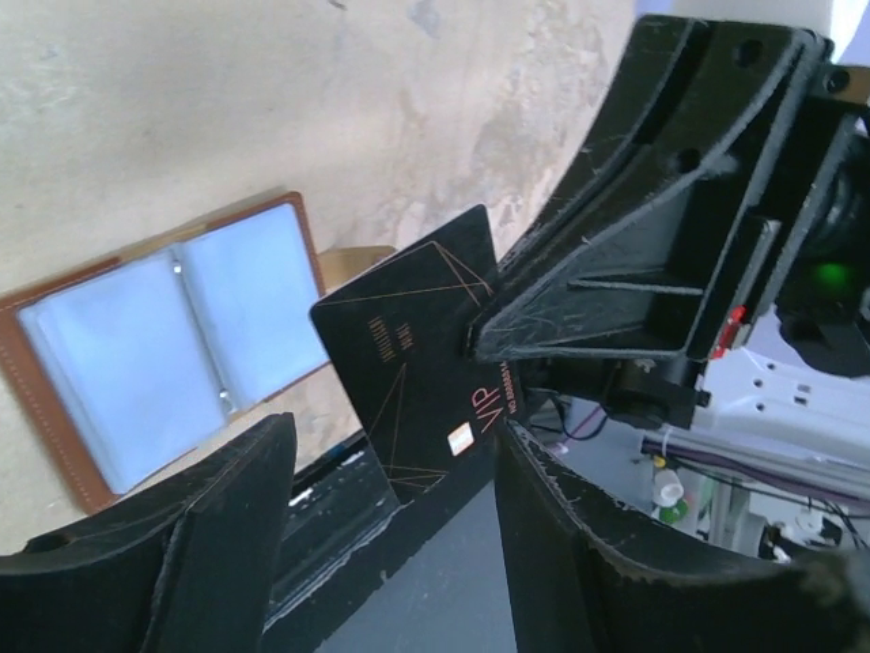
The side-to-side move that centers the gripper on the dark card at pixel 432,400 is 0.011 meters to the right.
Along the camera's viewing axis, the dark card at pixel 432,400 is 0.168 meters out.
